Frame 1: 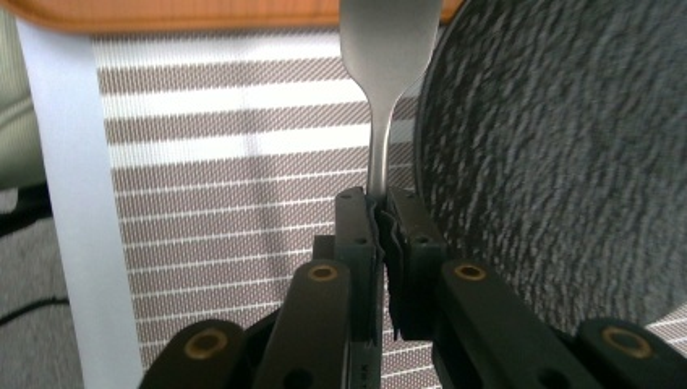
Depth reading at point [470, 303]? The image puts point [470, 303] at a depth of 6.2 cm.
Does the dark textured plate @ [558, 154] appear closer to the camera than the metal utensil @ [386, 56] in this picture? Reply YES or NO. NO.
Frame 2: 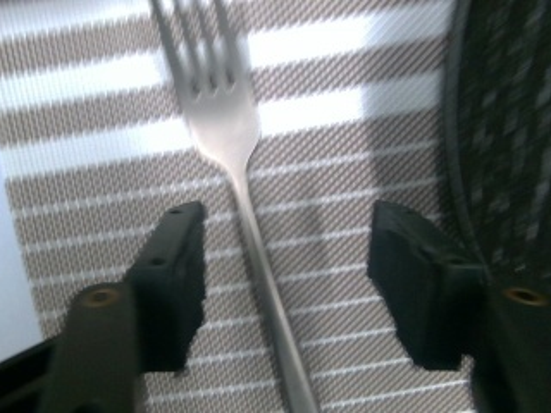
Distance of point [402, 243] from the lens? Point [402, 243] lies at roughly 8.4 cm from the camera.
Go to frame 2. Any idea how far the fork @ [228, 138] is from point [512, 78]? A straight line from the fork @ [228, 138] to point [512, 78] would be 8.7 cm long.
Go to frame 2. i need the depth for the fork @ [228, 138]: The fork @ [228, 138] sits 12.7 cm from the camera.
